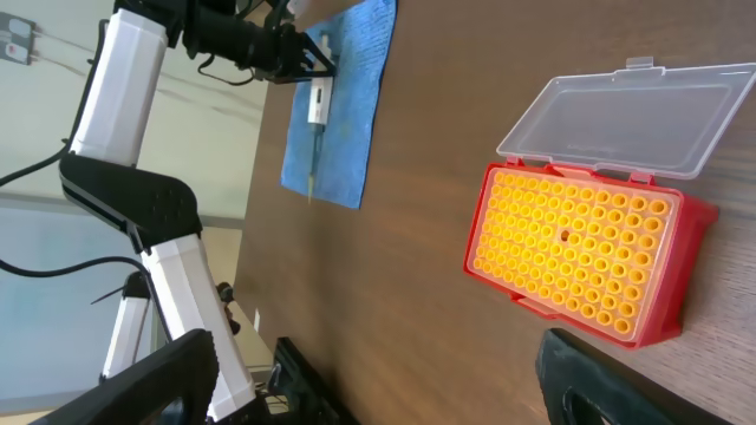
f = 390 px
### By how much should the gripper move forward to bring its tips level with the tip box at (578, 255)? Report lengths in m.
~0.115 m.

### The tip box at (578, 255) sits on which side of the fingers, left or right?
Right.

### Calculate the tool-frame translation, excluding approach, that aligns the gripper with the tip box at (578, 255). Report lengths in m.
0.115 m to the right, 0.053 m down.

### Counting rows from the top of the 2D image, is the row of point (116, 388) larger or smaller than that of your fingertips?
Larger.

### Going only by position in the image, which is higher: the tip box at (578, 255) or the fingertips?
The tip box at (578, 255).

